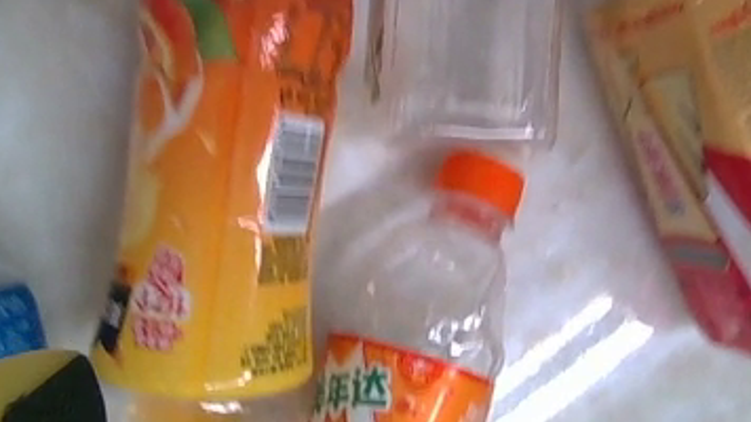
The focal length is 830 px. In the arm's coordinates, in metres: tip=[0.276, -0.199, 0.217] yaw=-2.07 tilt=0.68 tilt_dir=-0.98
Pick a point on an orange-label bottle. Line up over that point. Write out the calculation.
Orange-label bottle: pixel (403, 395)
Where the gripper would land: (286, 285)
Gap right in the image ≈ 0.035 m
Gap up in the image ≈ -0.033 m
Image right, in the arm's axes = (cos(yaw), sin(yaw)) = (cos(-2.07), sin(-2.07)) = (-0.479, -0.878)
Image up, in the arm's axes = (-sin(yaw), cos(yaw)) = (0.878, -0.479)
Move = gap right × image right + gap up × image up = 0.035 × (-0.479, -0.878) + (-0.033) × (0.878, -0.479) = (-0.046, -0.015) m
Target = tip + move = (0.276, -0.199) + (-0.046, -0.015) = (0.230, -0.214) m
Length of the move = √((-0.046)² + (-0.015)²) = 0.048 m
Lined up before moving (within 0.02 m)? 0.048 ≥ 0.02, so no
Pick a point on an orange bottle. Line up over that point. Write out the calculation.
Orange bottle: pixel (224, 171)
Where the gripper would land: (286, 285)
Gap right in the image ≈ -0.018 m
Gap up in the image ≈ 0.030 m
Image right, in the arm's axes = (cos(yaw), sin(yaw)) = (cos(-2.07), sin(-2.07)) = (-0.479, -0.878)
Image up, in the arm's axes = (-sin(yaw), cos(yaw)) = (0.878, -0.479)
Move = gap right × image right + gap up × image up = -0.018 × (-0.479, -0.878) + 0.030 × (0.878, -0.479) = (0.035, 0.001) m
Target = tip + move = (0.276, -0.199) + (0.035, 0.001) = (0.311, -0.198) m
Length of the move = √(0.035² + 0.001²) = 0.035 m
Lined up before moving (within 0.02 m)? 0.035 ≥ 0.02, so no
